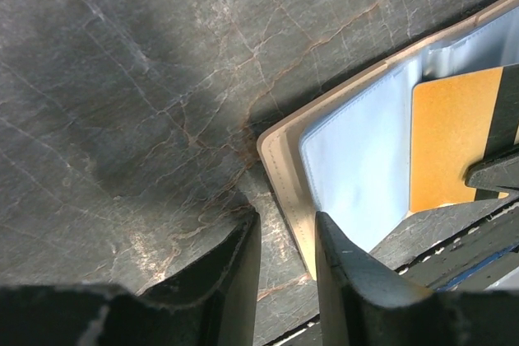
forward distance from the gripper tips along the gripper's pointing direction to the orange-gold credit card:
3.9 cm
side offset from the fingertips to the orange-gold credit card:
Right: 8.1 cm
